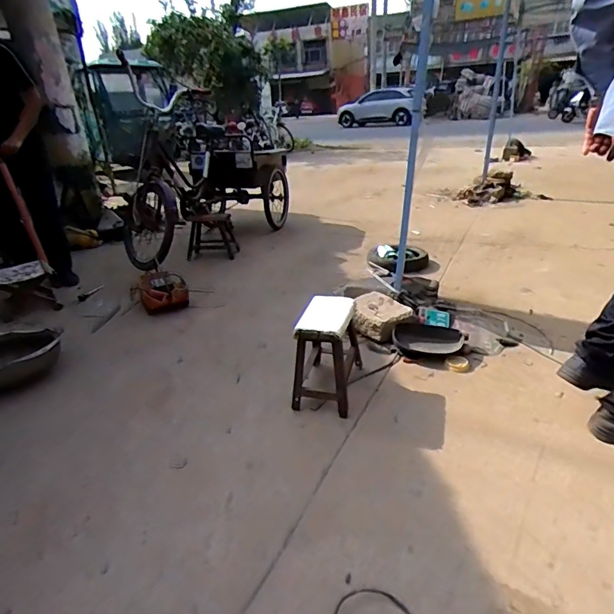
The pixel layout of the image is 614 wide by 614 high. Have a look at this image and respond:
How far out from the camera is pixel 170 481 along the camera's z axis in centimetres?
105.8

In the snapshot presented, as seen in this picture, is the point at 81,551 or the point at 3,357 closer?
the point at 81,551

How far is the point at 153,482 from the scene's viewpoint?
1.061 m

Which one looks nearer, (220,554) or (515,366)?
(220,554)

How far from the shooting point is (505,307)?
69.11 inches

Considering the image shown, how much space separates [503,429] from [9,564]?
1.127 metres

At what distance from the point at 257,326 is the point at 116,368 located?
541 mm

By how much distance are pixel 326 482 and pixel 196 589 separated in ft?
1.143

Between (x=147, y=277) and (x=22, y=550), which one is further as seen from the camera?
(x=147, y=277)

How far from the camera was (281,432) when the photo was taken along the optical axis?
3.881 feet

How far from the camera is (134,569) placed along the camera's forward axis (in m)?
0.825

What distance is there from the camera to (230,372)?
1506 millimetres

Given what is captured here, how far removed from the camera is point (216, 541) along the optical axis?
2.877 feet

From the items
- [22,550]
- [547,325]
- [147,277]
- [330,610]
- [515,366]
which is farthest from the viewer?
[147,277]

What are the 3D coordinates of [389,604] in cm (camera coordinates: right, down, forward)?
(14.4, 51.6, 76.0)

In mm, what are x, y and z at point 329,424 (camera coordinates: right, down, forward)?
(61, 322, 1202)

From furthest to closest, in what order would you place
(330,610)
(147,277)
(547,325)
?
1. (147,277)
2. (547,325)
3. (330,610)

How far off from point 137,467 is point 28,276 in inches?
59.33

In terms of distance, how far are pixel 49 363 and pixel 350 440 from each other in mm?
1128

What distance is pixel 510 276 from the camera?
203.2 cm

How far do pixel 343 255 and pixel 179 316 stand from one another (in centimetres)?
95.6

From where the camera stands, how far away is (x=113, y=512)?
1019mm

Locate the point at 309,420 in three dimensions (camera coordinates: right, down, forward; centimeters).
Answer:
(0.6, 31.7, 122.4)
